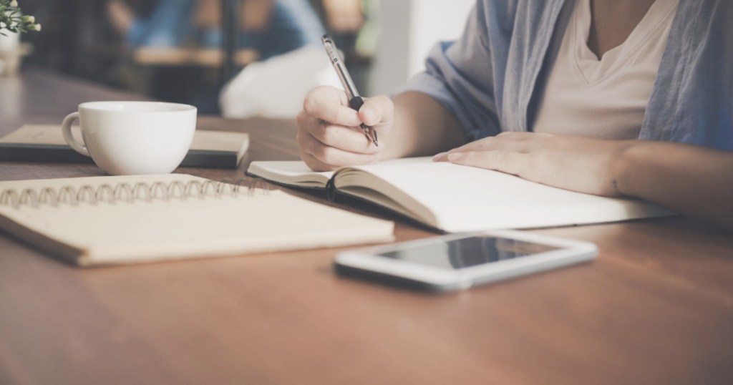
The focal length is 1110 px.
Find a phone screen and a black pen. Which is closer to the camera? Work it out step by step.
Phone screen: at (468, 252), depth ≈ 63.6 cm
Black pen: at (347, 84), depth ≈ 91.4 cm
Comparison: 63.6 < 91.4
Closer: phone screen
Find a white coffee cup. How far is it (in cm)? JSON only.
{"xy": [133, 135], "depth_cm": 82.3}
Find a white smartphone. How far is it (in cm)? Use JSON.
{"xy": [464, 259], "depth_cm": 62.6}
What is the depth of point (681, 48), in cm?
92.7
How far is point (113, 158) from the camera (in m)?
0.832
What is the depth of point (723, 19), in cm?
89.2
